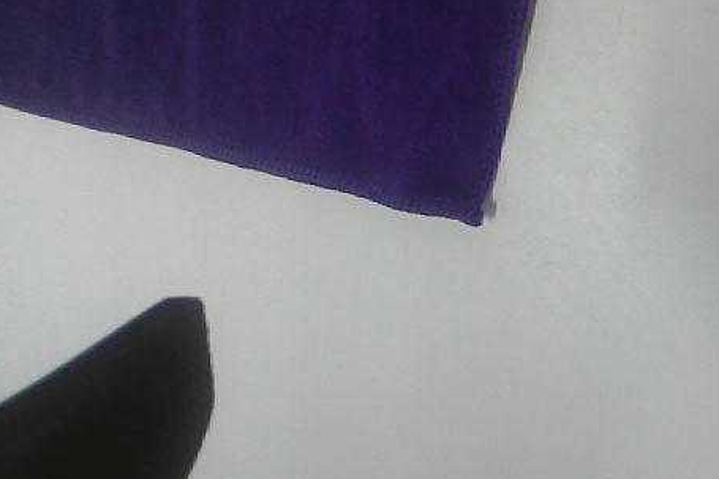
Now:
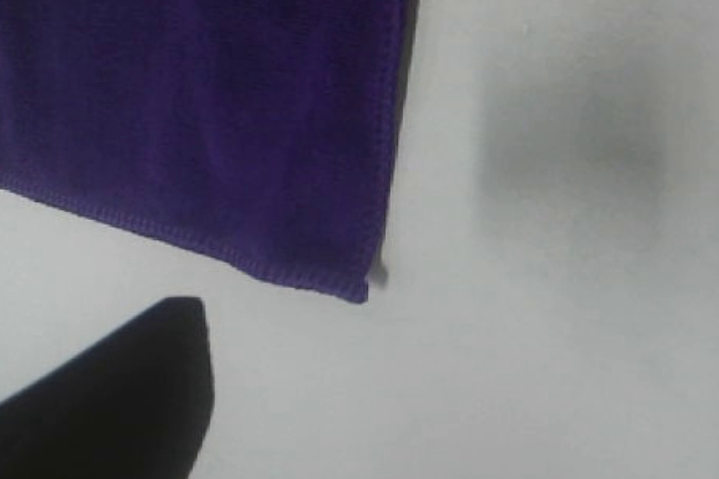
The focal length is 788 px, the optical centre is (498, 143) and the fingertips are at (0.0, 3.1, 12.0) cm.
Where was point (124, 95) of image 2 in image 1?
[294, 72]
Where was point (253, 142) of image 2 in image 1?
[399, 106]
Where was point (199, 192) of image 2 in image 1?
[350, 145]
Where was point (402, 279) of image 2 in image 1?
[509, 210]
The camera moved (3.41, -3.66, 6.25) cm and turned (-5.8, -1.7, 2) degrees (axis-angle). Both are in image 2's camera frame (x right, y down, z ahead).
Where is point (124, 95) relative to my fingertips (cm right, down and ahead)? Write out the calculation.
Same point in image 1: (294, 72)
Lens distortion: small
Corrected for the turn = (294, 72) rotated by (5.8, 1.7, -2) degrees = (312, -2)
Parallax in x = 312 − 124 = 188 px
Pixels from centre = 312 − 498 = -186 px
Depth = (focal length × move right − pixels from centre × move ahead) / parallax = (788 × 3.41 − (-186) × 6.25) / 188 = (2687.08 − (-1162.5)) / 188 = 3849.58 / 188 = 20.5 cm
Right of the camera = (x − centre x) × depth / focal length = (124 − 498) × 20.5 / 788 = -9.7 cm
Down from the camera = (y − centre y) × depth / focal length = (95 − 143) × 20.5 / 788 = -1.2 cm
Offset = (right, down, depth) − fingertips = (-9.7, -1.2, 20.5) − (0.0, 3.1, 12.0) = (-9.7, -4.3, 8.5) cm
Between the fingers? no
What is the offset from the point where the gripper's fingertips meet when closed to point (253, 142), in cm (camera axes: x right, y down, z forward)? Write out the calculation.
Same point in image 1: (399, 106)
Lens distortion: small
Corrected for the turn = (399, 106) rotated by (5.8, 1.7, -2) degrees = (419, 29)
Parallax in x = 419 − 253 = 166 px
Pixels from centre = 419 − 498 = -79 px
Depth = (focal length × move right − pixels from centre × move ahead) / parallax = (788 × 3.41 − (-79) × 6.25) / 166 = (2687.08 − (-493.75)) / 166 = 3180.83 / 166 = 19.2 cm
Right of the camera = (x − centre x) × depth / focal length = (253 − 498) × 19.2 / 788 = -6.0 cm
Down from the camera = (y − centre y) × depth / focal length = (142 − 143) × 19.2 / 788 = 0.0 cm
Offset = (right, down, depth) − fingertips = (-6.0, 0.0, 19.2) − (0.0, 3.1, 12.0) = (-6.0, -3.1, 7.2) cm
Between the fingers? no
